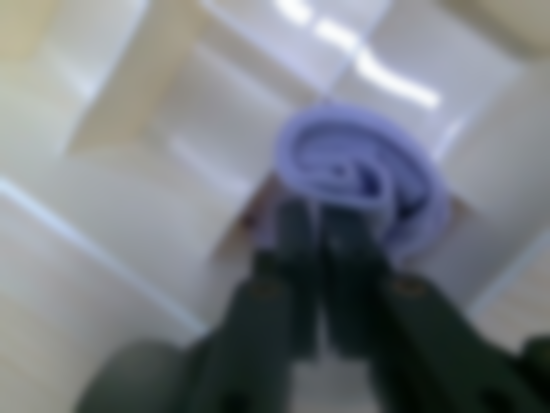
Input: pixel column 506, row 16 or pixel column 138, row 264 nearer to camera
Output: pixel column 138, row 264
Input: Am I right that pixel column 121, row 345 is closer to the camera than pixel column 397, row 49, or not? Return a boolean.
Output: false
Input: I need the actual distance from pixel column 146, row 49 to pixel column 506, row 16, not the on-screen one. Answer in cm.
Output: 12.3 cm
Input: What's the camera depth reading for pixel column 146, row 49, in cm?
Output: 12.1 cm
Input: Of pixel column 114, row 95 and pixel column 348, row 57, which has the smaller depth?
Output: pixel column 114, row 95
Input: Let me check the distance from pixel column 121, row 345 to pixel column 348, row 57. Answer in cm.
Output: 17.3 cm
